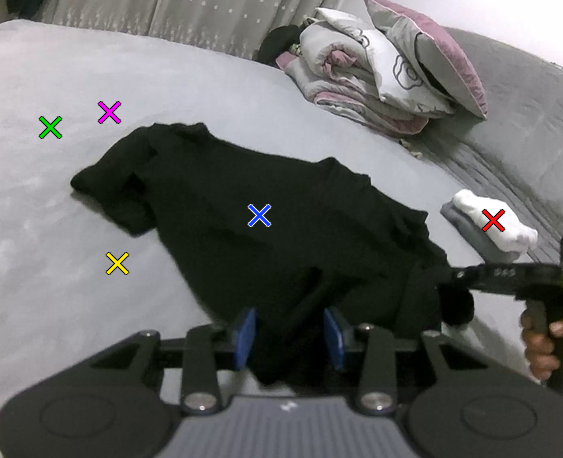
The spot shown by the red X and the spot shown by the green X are 73.8 cm apart.
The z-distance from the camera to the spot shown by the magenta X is 35.8 cm.
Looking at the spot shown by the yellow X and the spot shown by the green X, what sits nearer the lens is the spot shown by the yellow X.
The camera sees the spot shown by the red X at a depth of 48.5 cm.
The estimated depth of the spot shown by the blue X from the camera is 28.6 cm.
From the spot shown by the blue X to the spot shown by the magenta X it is 28.5 cm.
